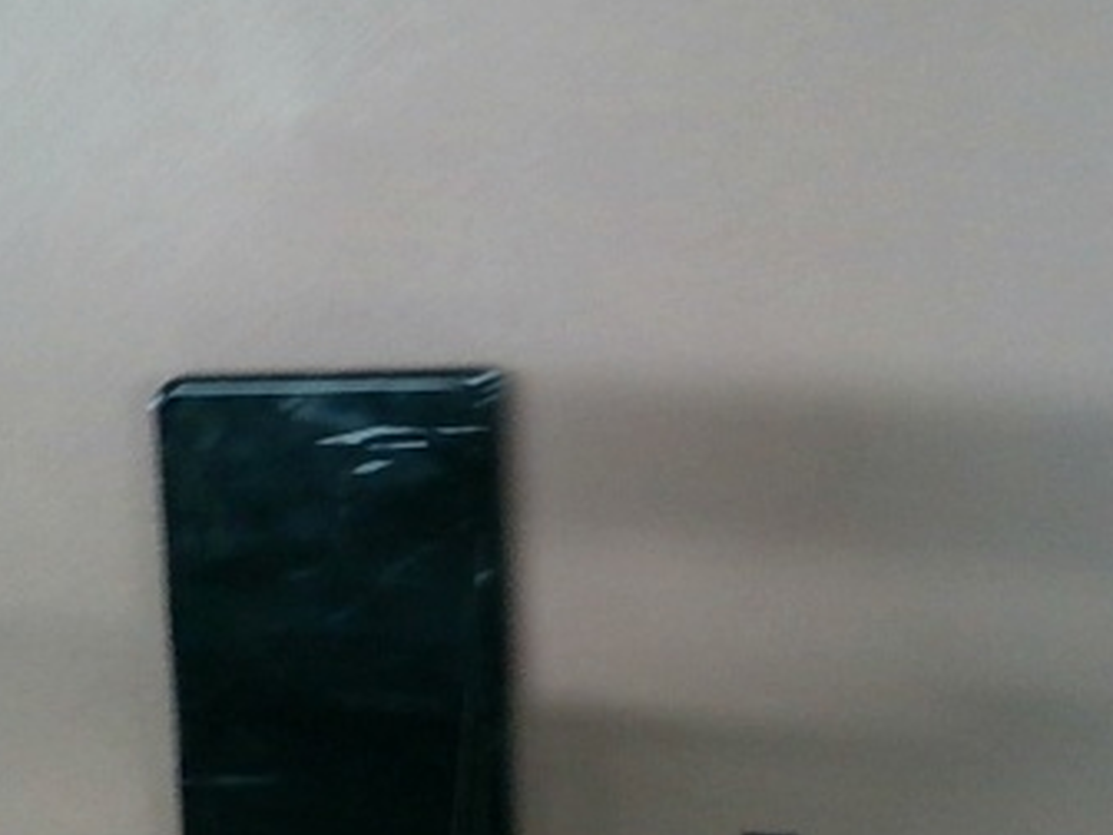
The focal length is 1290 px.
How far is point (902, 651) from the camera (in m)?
0.26
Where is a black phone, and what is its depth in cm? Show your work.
Pixel: (332, 501)
Edges: (175, 743), (510, 734)
Apparent size = sqrt((510 - 175)^2 + (743 - 734)^2) = 335 px
Real size ≈ 7.1 cm
Distance from the camera = focal length * real size / apparent size = 1290 * 7.1 / 335 = 27.3 cm
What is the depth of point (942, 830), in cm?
26.6
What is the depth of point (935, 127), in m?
0.25
